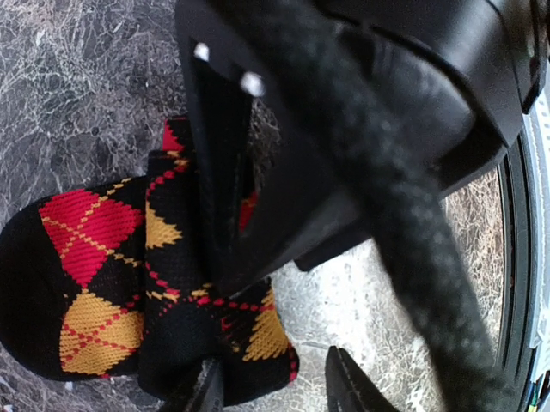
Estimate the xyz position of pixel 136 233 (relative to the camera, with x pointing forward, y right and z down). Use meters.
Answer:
(0.090, -0.043, 0.009)

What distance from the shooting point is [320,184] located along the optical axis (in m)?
0.04

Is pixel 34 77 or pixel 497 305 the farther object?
pixel 497 305

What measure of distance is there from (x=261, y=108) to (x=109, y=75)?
66mm

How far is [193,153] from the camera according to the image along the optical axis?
0.09 meters

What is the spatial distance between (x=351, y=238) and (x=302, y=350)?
0.06 meters

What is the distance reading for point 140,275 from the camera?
90 millimetres

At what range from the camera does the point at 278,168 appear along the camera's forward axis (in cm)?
4.6

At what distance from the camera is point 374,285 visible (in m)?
0.13

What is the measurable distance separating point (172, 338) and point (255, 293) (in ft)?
0.10

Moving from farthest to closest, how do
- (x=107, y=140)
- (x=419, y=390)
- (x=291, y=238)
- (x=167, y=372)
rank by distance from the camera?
(x=419, y=390)
(x=107, y=140)
(x=167, y=372)
(x=291, y=238)

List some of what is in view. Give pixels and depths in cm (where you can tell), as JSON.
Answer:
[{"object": "black argyle sock", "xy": [95, 284], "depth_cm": 8.7}, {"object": "cable", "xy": [387, 233]}]

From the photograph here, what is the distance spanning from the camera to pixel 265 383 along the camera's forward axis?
0.09 metres

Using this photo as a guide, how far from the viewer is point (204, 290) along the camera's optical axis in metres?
0.08

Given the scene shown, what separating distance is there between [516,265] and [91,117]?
271 millimetres

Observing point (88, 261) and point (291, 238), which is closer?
point (291, 238)

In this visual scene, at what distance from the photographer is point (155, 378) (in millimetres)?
80

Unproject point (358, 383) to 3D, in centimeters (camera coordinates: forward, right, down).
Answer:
(6.6, 2.4, 4.7)
